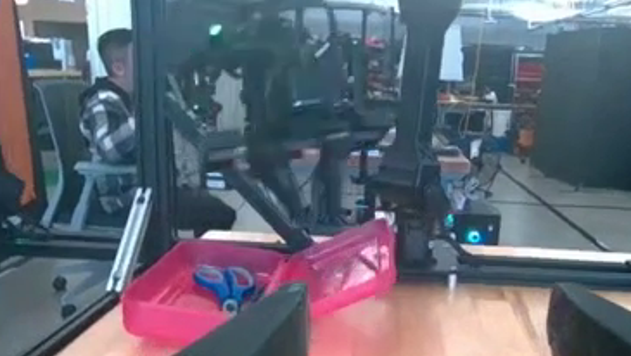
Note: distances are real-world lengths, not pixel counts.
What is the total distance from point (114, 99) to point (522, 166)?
3.975 metres

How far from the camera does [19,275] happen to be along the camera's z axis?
3.081 m

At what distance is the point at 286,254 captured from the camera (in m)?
0.747

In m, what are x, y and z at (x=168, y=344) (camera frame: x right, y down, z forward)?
(-0.144, 0.165, 0.561)

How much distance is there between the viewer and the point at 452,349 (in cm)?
54.9

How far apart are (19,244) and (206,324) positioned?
42.1 centimetres

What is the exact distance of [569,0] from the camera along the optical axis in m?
4.919

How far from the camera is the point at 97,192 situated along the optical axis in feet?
8.262

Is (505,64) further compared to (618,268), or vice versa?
(505,64)

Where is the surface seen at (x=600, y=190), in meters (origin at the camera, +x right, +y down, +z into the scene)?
(2.593, 0.112, 4.858)

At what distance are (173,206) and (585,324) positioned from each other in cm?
75.7

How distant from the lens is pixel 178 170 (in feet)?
2.658

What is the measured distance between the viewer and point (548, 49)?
16.427 ft

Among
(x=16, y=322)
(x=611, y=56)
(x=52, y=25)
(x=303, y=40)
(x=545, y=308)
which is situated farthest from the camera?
(x=611, y=56)

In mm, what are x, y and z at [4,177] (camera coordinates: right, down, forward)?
(-432, 1, 832)

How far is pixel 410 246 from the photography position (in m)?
0.748

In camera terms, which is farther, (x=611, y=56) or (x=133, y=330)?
(x=611, y=56)

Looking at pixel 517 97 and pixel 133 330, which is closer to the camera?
pixel 133 330

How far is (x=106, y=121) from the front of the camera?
7.863 ft

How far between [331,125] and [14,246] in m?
0.543

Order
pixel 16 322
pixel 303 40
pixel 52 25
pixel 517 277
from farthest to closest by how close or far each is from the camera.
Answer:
pixel 52 25
pixel 16 322
pixel 517 277
pixel 303 40

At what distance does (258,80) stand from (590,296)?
47.3 cm

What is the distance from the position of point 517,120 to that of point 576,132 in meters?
0.540
